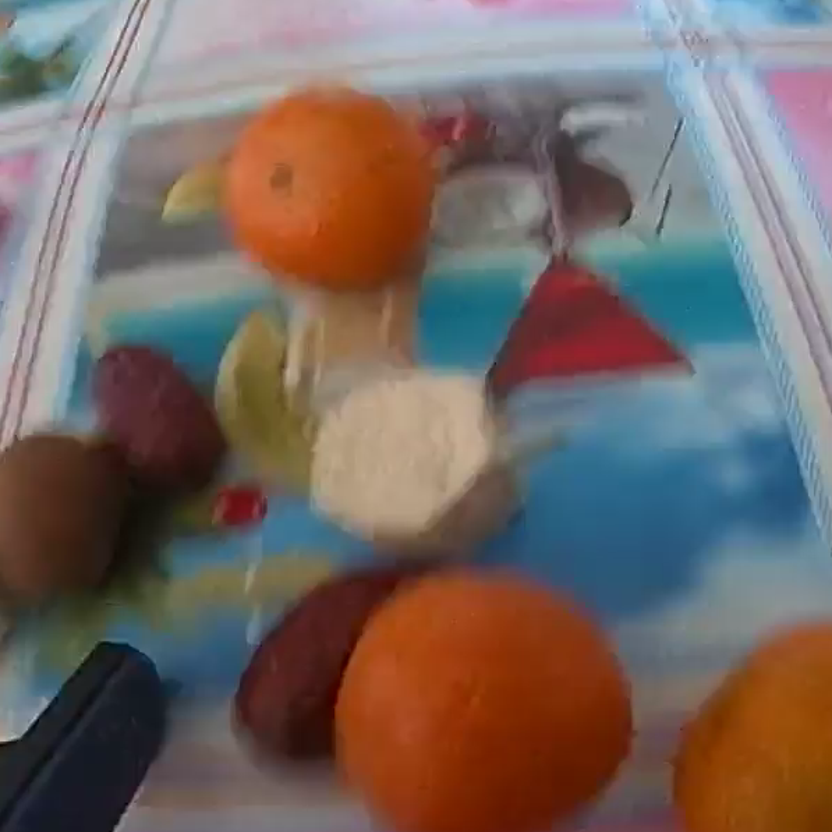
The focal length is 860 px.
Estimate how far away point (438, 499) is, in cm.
11.4
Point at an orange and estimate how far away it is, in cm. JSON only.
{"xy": [487, 697], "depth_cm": 8.6}
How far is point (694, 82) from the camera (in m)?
0.180
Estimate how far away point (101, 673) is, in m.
0.094
